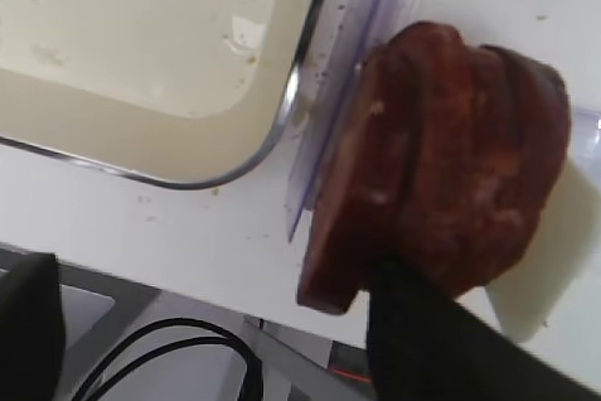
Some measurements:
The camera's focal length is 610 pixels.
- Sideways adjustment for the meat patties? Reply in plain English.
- It's 43 mm to the right.
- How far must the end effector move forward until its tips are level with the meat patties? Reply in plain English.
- About 8 mm, forward only.
